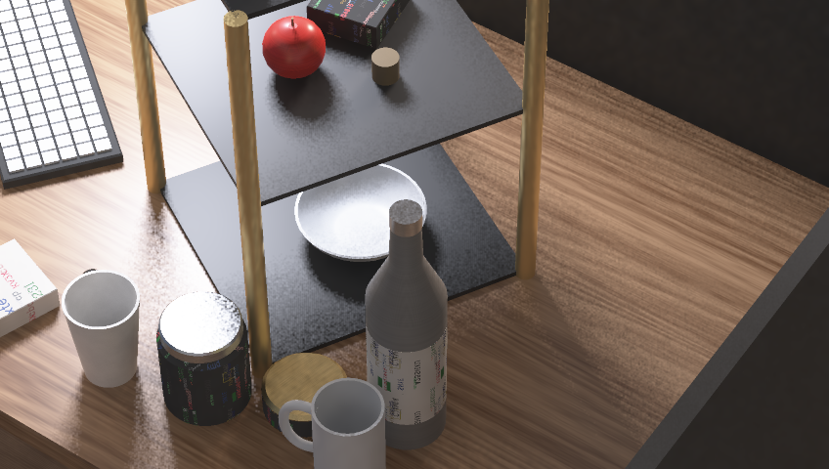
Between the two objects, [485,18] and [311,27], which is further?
[485,18]

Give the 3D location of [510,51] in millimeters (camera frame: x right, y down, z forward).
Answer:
(107, -204, 2800)

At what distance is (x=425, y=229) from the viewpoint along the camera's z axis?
8.577ft

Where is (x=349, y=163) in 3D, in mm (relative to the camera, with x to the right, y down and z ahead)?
(-61, -66, 2351)

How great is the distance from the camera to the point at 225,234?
261.0 centimetres

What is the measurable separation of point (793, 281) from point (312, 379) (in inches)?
21.29

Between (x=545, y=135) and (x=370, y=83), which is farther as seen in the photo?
(x=545, y=135)

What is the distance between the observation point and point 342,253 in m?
2.582

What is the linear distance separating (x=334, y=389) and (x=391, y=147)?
234 mm

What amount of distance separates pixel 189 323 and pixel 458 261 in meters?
0.328

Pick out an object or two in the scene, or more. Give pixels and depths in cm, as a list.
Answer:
- bottle (408,335): 230.2 cm
- cylinder (385,66): 240.1 cm

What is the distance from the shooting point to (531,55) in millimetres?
2338

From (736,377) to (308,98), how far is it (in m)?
0.553

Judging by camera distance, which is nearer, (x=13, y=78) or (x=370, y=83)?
(x=370, y=83)

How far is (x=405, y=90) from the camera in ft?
7.926

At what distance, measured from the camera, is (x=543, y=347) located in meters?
2.517

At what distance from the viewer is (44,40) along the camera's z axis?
2.788 meters

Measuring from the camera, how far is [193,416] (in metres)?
2.435
